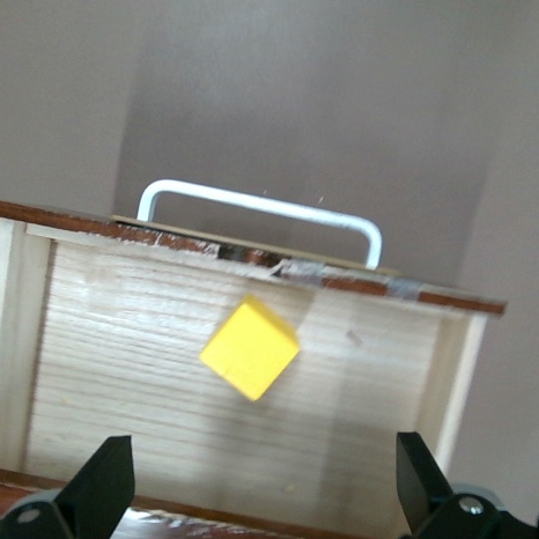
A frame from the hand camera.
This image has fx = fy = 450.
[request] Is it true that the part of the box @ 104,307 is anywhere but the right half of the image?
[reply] Yes.
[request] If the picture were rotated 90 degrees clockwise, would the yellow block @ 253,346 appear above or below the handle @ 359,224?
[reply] Above.
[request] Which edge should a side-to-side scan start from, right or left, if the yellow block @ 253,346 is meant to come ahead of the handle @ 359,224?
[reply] Left.
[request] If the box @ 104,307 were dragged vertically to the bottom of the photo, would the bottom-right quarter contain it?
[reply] No.
